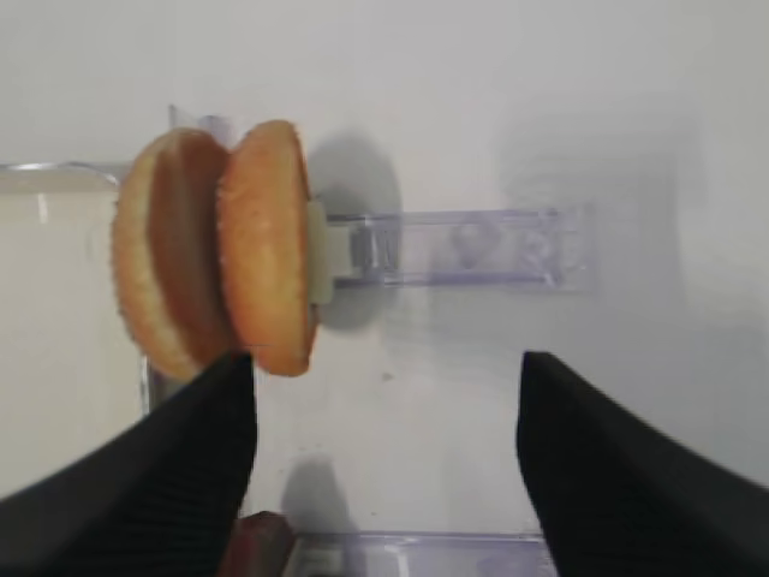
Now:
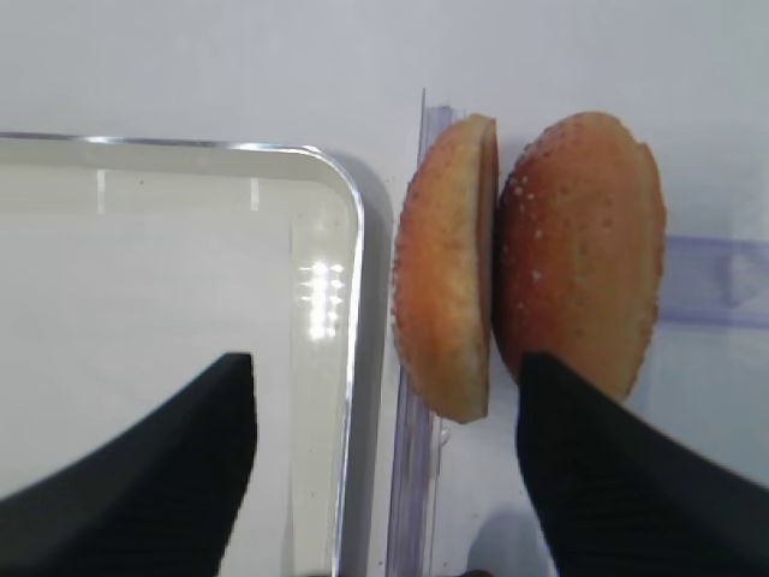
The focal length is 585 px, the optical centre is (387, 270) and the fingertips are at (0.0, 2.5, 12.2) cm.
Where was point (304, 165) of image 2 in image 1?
[82, 178]
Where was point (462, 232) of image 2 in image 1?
[135, 231]
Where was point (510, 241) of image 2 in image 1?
[215, 232]
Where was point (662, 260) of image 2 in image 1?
[308, 239]
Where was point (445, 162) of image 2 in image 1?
[132, 173]
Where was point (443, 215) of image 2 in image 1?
[125, 218]
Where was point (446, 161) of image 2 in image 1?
[133, 172]
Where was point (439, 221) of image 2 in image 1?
[121, 223]
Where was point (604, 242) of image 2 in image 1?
[254, 229]
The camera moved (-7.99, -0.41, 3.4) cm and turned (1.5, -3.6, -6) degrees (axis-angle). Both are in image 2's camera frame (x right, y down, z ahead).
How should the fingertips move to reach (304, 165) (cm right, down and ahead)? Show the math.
Same point in image 1: (82, 178)
Lens distortion: small
With the camera's turn undone = (82, 178) rotated by (-1.5, 3.6, 6) degrees = (138, 168)
Disparity in x = 138 − 304 = -166 px
Pixels from centre = 138 − 387 = -249 px
Depth = (focal length × move right − pixels from centre × move ahead) ÷ disparity = (585 × (-7.99) − (-249) × 3.4) ÷ (-166) = (-4674.15 − (-846.6)) ÷ (-166) = -3827.55 ÷ (-166) = 23.1 cm
Right of the camera = (x − centre x) × depth ÷ focal length = (304 − 387) × 23.1 ÷ 585 = -3.3 cm
Down from the camera = (y − centre y) × depth ÷ focal length = (165 − 270) × 23.1 ÷ 585 = -4.1 cm
From the fingertips = (right, down, depth) − fingertips = (-3.3, -4.1, 23.1) − (0.0, 2.5, 12.2) = (-3.3, -6.6, 10.9) cm
Between the fingers? no
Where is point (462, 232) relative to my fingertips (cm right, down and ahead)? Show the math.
Same point in image 1: (135, 231)
Lens distortion: small
With the camera's turn undone = (135, 231) rotated by (-1.5, 3.6, 6) degrees = (182, 224)
Disparity in x = 182 − 462 = -280 px
Pixels from centre = 182 − 387 = -205 px
Depth = (focal length × move right − pixels from centre × move ahead) ÷ disparity = (585 × (-7.99) − (-205) × 3.4) ÷ (-280) = (-4674.15 − (-697)) ÷ (-280) = -3977.15 ÷ (-280) = 14.2 cm
Right of the camera = (x − centre x) × depth ÷ focal length = (462 − 387) × 14.2 ÷ 585 = 1.8 cm
Down from the camera = (y − centre y) × depth ÷ focal length = (232 − 270) × 14.2 ÷ 585 = -0.9 cm
From the fingertips = (right, down, depth) − fingertips = (1.8, -0.9, 14.2) − (0.0, 2.5, 12.2) = (1.8, -3.4, 2.0) cm
Between the fingers? no
